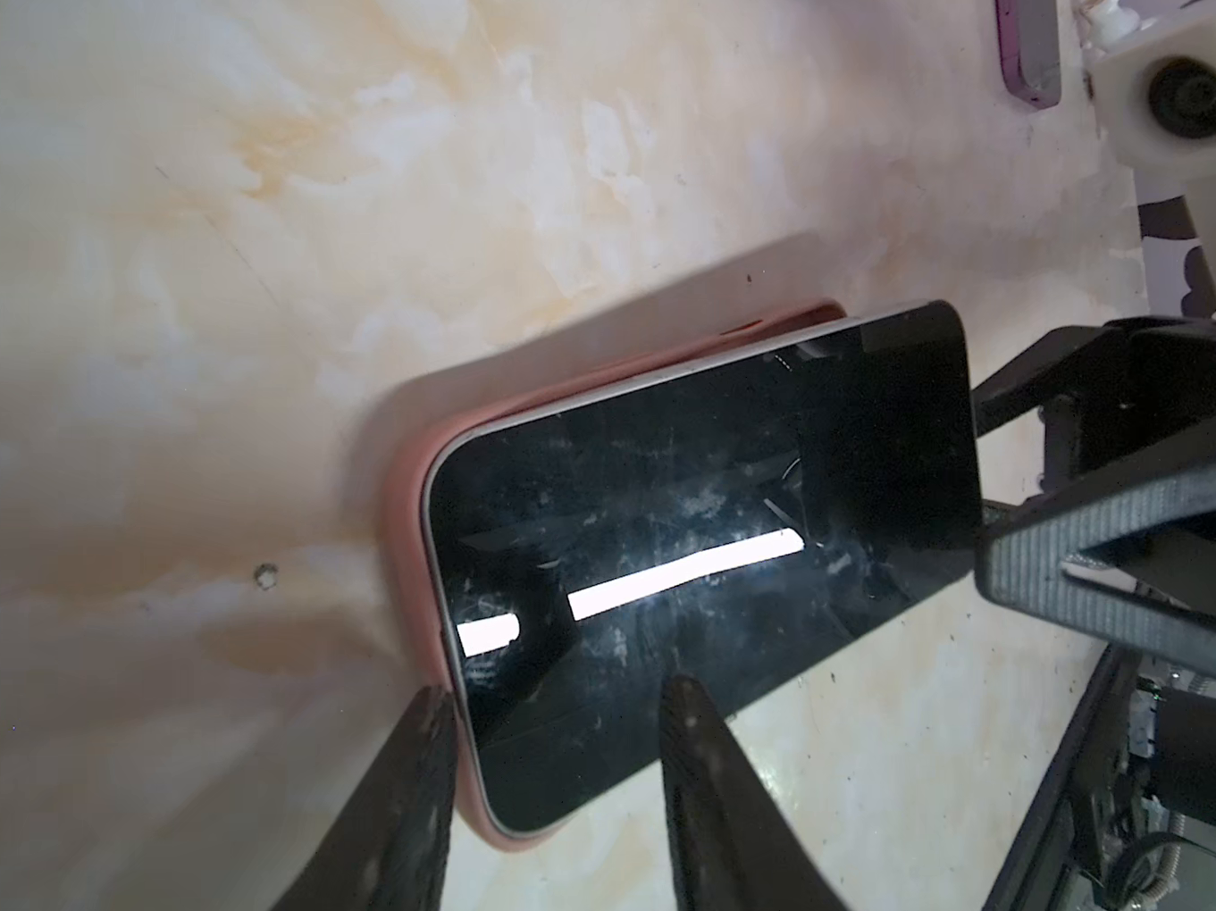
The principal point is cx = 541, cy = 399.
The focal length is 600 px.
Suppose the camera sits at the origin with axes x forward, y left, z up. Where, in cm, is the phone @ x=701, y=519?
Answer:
(12.3, -3.0, -2.7)
